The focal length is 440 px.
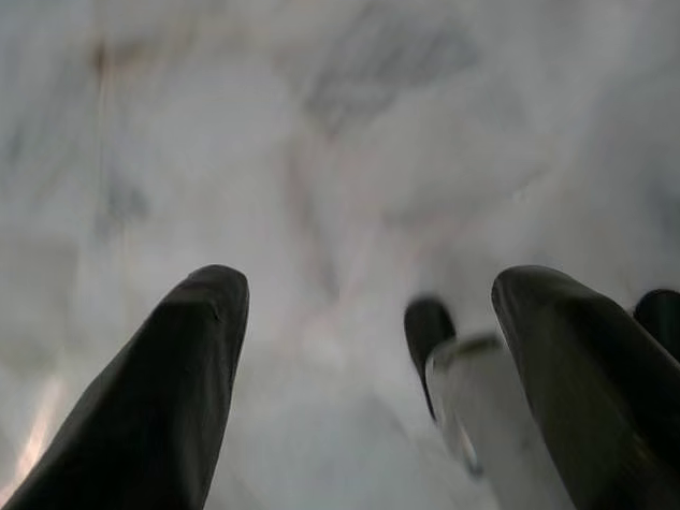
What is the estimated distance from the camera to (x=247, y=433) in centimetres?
70.8

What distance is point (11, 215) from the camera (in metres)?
0.81

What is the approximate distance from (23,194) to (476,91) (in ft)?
2.65

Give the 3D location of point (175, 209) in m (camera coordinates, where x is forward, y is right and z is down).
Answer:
(0.699, -0.263, -0.072)

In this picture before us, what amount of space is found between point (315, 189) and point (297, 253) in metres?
0.10

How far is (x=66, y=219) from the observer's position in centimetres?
77.1

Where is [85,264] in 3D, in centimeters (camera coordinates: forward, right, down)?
(75.7, -44.2, 1.7)

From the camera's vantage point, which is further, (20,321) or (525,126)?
(20,321)

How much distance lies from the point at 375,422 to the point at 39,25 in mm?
949

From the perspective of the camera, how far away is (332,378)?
674 millimetres

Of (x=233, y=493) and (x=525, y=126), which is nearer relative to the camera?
(x=525, y=126)

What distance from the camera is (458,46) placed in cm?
60.8

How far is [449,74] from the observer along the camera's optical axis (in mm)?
612

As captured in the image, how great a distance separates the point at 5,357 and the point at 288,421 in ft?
1.82

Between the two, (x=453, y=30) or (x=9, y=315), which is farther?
(x=9, y=315)

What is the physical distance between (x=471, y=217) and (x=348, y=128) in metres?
0.22

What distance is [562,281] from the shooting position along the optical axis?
3.40 inches

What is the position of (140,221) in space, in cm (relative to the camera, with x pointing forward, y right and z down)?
(71.9, -32.8, -5.5)

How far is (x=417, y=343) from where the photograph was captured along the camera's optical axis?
63.2 centimetres

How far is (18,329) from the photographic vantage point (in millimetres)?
802

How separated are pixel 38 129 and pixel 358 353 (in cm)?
71.5
